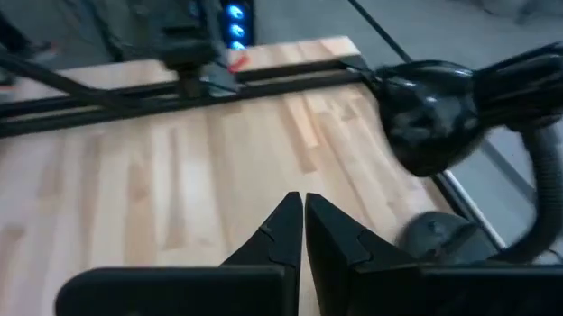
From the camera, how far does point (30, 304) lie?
0.355 metres

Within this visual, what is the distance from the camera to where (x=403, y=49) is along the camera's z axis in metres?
2.157

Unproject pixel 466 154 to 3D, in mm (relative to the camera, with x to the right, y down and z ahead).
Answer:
(185, -4, 294)

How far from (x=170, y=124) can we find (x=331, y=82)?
1.118 ft

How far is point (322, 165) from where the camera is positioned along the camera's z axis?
1.650 feet

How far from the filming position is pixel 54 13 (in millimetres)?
1987

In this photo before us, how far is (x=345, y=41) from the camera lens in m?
0.723

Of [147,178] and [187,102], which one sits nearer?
[147,178]

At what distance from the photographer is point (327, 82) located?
631 millimetres

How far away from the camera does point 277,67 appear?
0.634 metres

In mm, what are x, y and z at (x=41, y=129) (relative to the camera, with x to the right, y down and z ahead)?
(-437, -53, 528)

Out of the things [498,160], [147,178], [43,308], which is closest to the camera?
[43,308]

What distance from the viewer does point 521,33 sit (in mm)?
2339

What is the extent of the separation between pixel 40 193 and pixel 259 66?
1.499 feet

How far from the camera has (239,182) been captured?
0.476m

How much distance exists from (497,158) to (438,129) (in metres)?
1.687

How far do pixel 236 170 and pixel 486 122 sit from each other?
1.148ft

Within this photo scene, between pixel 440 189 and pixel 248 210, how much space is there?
31.0 cm

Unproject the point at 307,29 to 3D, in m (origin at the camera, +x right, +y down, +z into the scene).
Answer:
(0.200, -1.009, 2.293)

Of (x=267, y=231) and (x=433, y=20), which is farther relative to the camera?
(x=433, y=20)

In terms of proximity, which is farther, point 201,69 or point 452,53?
point 452,53

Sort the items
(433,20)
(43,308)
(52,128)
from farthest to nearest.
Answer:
(433,20), (52,128), (43,308)

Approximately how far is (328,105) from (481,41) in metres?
2.335
